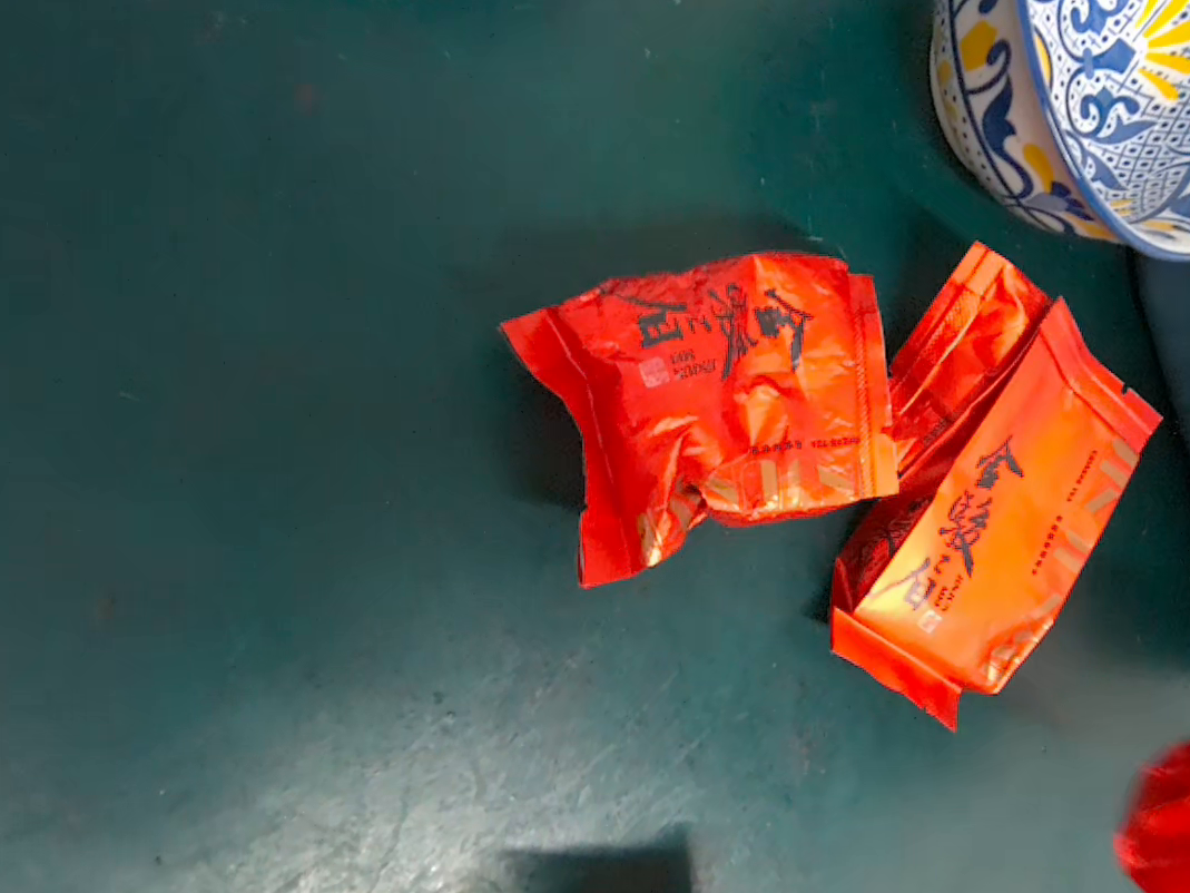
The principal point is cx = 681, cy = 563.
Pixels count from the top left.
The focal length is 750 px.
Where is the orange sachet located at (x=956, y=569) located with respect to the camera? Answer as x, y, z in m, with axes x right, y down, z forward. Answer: 0.071, 0.003, 0.190
